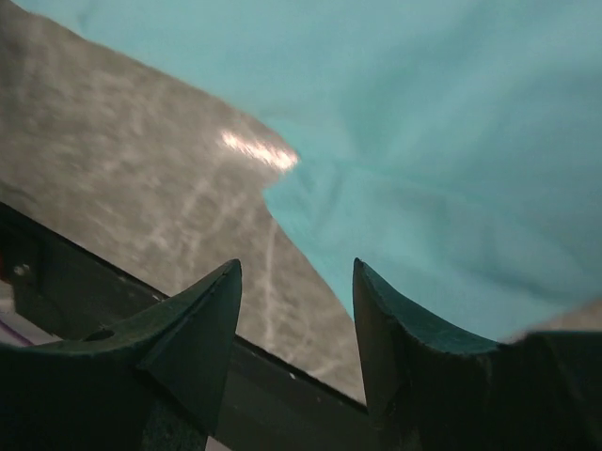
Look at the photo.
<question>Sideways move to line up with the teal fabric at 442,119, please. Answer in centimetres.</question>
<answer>right by 7.8</answer>
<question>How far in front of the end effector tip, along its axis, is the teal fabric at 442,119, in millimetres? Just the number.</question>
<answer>92</answer>
